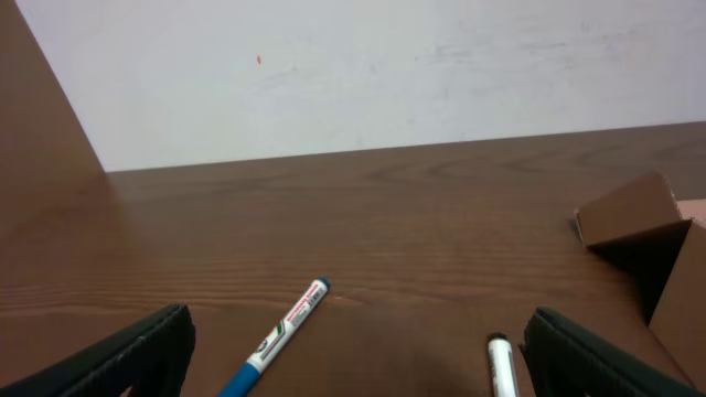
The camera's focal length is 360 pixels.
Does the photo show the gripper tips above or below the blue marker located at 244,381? above
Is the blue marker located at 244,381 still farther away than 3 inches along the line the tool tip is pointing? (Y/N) Y
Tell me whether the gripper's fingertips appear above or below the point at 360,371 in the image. above
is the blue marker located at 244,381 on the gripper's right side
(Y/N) N
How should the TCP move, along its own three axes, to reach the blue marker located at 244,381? 3.2 inches to the left / 6.4 inches down / 4.1 inches forward
